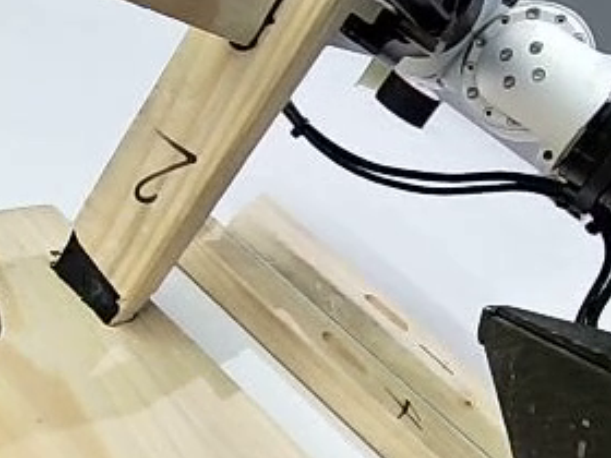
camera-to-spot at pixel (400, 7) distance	23 centimeters
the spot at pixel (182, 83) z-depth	23 centimeters
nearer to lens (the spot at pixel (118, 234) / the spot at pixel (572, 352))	The spot at pixel (572, 352)
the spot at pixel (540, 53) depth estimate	31 centimeters
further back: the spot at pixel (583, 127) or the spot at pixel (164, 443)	The spot at pixel (583, 127)
